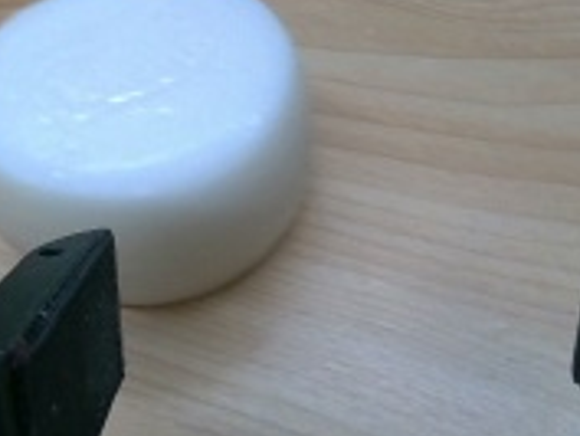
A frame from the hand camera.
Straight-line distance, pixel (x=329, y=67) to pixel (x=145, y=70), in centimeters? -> Roughly 6.3 centimeters.
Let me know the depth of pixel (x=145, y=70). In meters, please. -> Close to 0.131 meters.
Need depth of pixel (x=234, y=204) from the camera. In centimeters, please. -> Estimated at 12.6 centimeters.
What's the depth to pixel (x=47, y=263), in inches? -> 3.3 inches.
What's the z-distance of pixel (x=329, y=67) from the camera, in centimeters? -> Its depth is about 18.2 centimeters.
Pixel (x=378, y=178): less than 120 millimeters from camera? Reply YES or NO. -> NO
